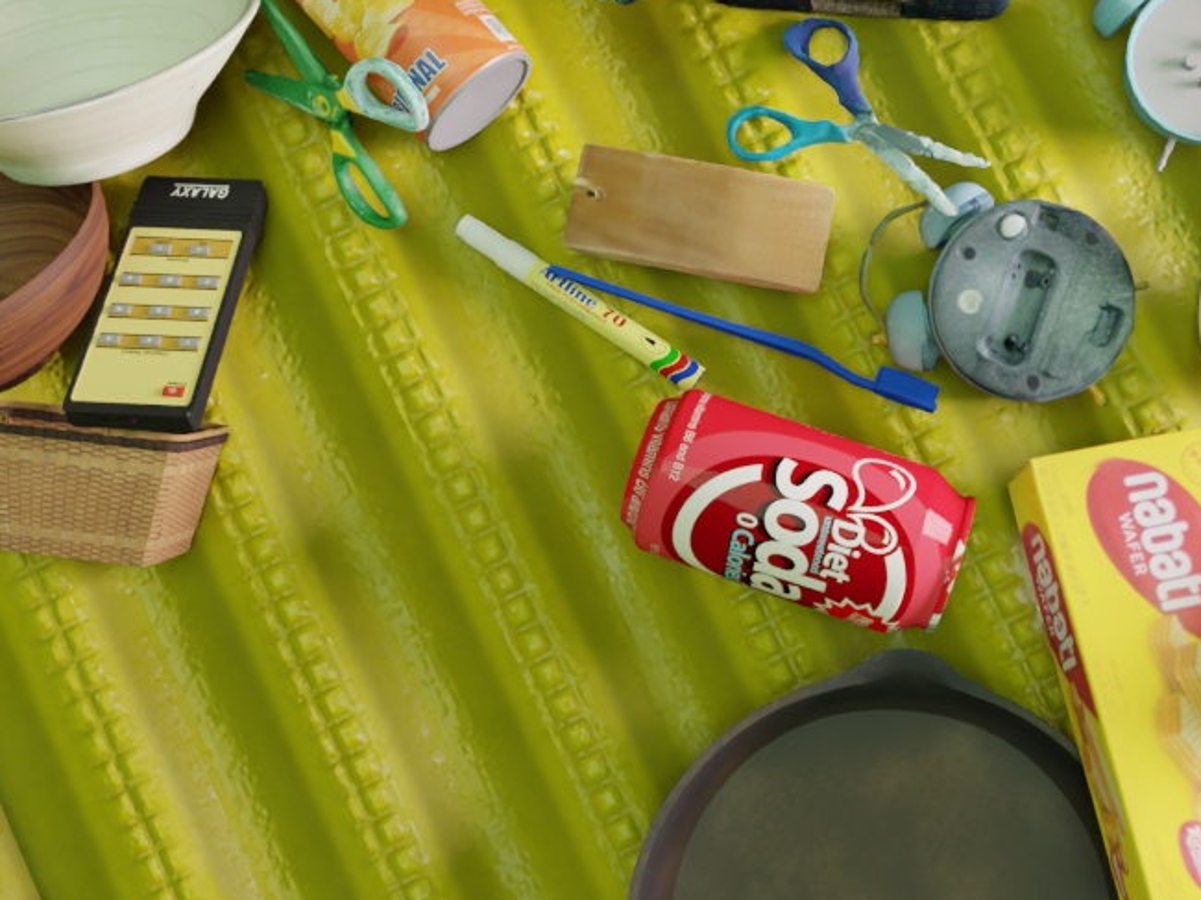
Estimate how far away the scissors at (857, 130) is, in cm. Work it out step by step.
Edge pixels: (756, 105), (983, 168)
True span parallel to the image plane ≈ 10.6 cm
Apparent span = √((983 − 756)² + (168 − 105)²) = 236 px
Focal length ≈ 1700 px
Distance from the camera = focal length × true span ÷ apparent span = 1700 × 10.6 ÷ 236 = 76.4 cm
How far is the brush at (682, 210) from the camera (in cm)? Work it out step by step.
Edge pixels: (571, 193), (829, 241)
True span parallel to the image plane ≈ 11.9 cm
Apparent span = √((829 − 571)² + (241 − 193)²) = 262 px
Distance from the camera = focal length × true span ÷ apparent span = 1700 × 11.9 ÷ 262 = 77.2 cm
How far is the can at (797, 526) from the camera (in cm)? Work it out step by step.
Edge pixels: (634, 459), (959, 568)
True span parallel to the image plane ≈ 14.9 cm
Apparent span = √((959 − 634)² + (568 − 459)²) = 343 px
Distance from the camera = focal length × true span ÷ apparent span = 1700 × 14.9 ÷ 343 = 73.8 cm
